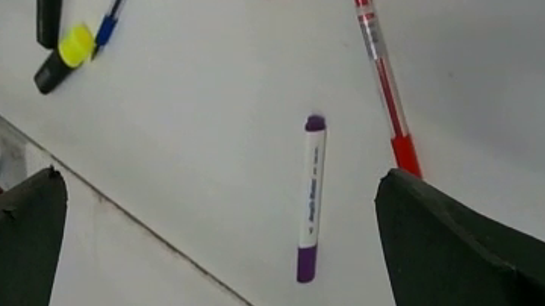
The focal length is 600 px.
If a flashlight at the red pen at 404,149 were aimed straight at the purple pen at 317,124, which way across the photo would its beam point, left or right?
left
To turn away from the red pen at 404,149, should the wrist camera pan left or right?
left
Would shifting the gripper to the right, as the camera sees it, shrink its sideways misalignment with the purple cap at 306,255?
yes
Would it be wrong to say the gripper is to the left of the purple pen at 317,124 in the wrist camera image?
no
